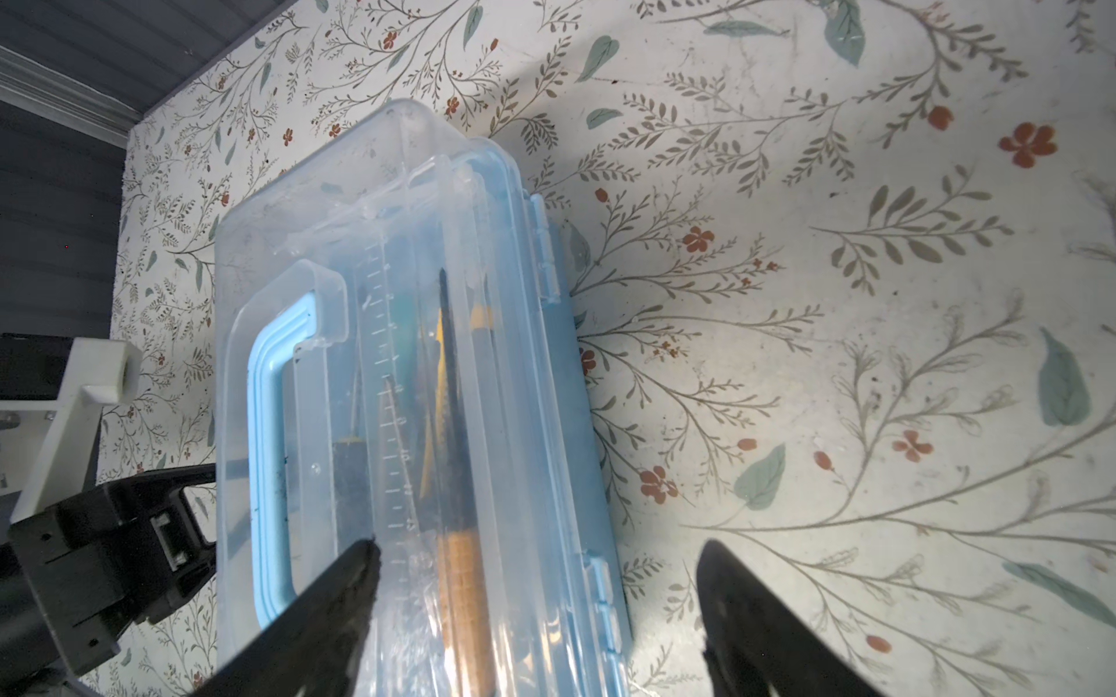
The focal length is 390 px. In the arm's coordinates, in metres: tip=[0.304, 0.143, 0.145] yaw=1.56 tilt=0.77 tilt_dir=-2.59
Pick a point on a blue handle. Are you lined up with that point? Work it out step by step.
Blue handle: at (292, 327)
Where the gripper would land if lowered straight down: (646, 476)
Error right in the picture: about -0.118 m
Error up in the picture: about 0.066 m
Picture right, in the arm's axes = (cos(yaw), sin(yaw)) = (cos(1.56), sin(1.56)) = (0.011, 1.000)
Picture up, in the arm's axes = (-sin(yaw), cos(yaw)) = (-1.000, 0.011)
Move = error right * picture right + error up * picture up = -0.118 * (0.011, 1.000) + 0.066 * (-1.000, 0.011) = (-0.067, -0.117) m
New position = tip + move = (0.304, 0.143) + (-0.067, -0.117) = (0.237, 0.026) m
Distance to move = sqrt((-0.067)^2 + (-0.117)^2) = 0.135 m
Lined up (within 0.02 m)? 0.135 >= 0.02, so no
